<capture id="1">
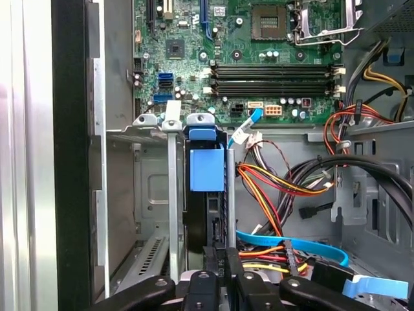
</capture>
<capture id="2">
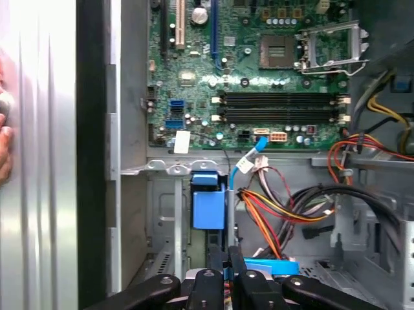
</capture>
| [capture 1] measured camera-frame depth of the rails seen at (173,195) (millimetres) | 163 |
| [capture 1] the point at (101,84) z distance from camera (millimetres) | 149 |
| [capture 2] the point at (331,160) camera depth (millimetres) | 311 |
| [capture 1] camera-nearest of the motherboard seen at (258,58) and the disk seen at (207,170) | disk |
